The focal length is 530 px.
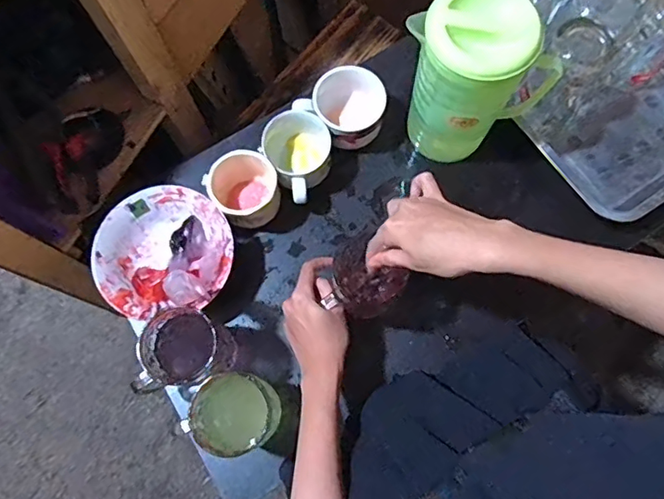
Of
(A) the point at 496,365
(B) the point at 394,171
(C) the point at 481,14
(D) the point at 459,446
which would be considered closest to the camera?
(D) the point at 459,446

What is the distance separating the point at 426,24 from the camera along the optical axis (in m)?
0.508

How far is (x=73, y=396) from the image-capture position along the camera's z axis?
4.348 ft

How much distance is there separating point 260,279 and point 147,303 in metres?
0.132

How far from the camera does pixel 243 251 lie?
644 millimetres

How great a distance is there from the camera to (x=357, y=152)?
67.7 centimetres

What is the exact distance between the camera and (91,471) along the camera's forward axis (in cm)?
125.2

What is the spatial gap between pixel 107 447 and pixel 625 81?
4.270 ft

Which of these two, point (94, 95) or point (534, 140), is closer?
point (534, 140)

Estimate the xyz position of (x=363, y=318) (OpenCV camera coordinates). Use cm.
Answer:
(3.6, 8.1, 61.4)

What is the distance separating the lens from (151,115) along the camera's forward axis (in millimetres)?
748

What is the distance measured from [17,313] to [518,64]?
4.426 ft

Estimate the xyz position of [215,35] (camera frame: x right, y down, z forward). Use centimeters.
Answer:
(-17.9, -32.9, 80.6)

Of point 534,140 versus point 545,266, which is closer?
point 545,266

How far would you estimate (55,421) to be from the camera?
1307 mm

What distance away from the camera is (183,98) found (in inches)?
31.02

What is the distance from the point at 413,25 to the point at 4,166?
52.1cm

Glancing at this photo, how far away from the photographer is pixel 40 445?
1290 millimetres

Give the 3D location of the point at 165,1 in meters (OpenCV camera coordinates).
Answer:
(-0.209, -0.310, 0.659)

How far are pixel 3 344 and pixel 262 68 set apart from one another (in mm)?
989

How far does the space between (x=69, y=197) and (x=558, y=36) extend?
2.058 ft

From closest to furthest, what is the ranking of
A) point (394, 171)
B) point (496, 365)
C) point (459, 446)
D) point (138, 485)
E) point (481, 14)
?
point (459, 446)
point (481, 14)
point (496, 365)
point (394, 171)
point (138, 485)

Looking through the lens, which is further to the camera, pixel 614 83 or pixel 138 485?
pixel 138 485
